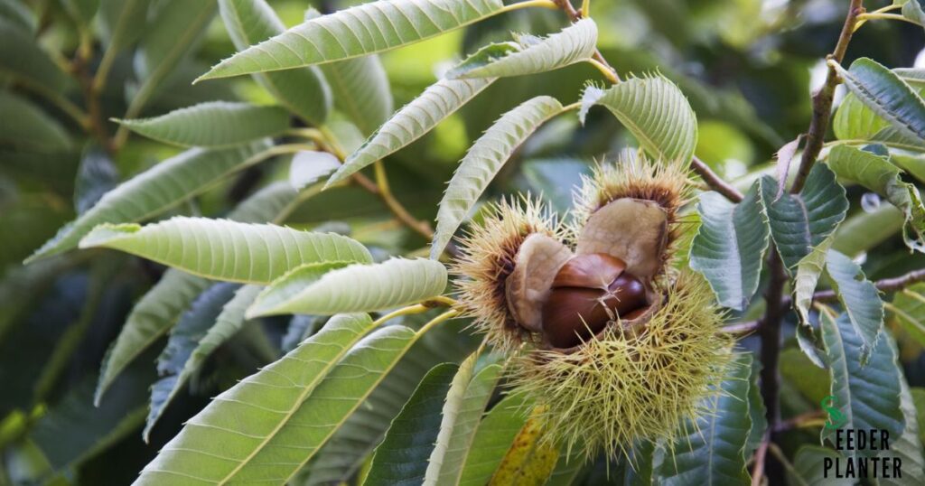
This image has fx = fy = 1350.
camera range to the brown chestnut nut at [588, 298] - 37.3 cm.
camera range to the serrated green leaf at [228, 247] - 34.5 cm.
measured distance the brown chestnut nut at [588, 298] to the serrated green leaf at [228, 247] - 10.0 cm.
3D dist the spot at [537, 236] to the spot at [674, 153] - 4.6 cm.
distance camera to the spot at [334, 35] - 35.4 cm.
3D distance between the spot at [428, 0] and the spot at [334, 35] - 2.6 cm.
